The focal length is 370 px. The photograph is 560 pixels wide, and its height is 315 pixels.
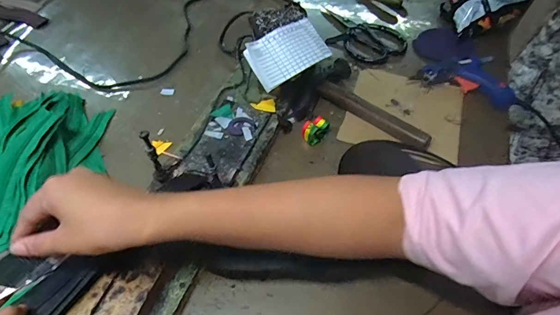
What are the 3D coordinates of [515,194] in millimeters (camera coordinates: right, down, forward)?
(152, 24, 238)

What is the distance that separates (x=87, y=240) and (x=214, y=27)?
0.49 metres

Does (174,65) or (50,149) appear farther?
(174,65)

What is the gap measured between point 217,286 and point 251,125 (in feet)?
0.69

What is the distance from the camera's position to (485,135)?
0.50 m

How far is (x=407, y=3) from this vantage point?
2.273 feet

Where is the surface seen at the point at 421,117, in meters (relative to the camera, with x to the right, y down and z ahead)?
(0.199, -0.057, 0.522)

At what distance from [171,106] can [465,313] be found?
458mm

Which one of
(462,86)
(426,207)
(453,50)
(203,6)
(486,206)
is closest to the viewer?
(486,206)

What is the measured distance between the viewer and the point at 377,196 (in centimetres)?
29.7

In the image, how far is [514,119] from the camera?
23.62 inches

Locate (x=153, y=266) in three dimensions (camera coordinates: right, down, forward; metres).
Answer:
(-0.123, 0.106, 0.358)

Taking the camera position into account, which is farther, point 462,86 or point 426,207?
point 462,86

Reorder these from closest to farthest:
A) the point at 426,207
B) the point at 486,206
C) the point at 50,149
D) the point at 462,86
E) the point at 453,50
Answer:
the point at 486,206, the point at 426,207, the point at 50,149, the point at 462,86, the point at 453,50

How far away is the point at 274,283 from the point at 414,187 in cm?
18.2

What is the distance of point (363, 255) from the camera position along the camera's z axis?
12.31 inches

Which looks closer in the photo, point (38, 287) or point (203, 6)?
point (38, 287)

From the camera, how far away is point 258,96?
0.53 m

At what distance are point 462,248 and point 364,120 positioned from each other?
284 millimetres

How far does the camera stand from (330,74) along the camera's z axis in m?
0.56

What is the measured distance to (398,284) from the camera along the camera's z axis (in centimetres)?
38.1

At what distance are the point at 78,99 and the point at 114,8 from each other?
0.32 meters

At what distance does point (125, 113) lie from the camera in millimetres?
543
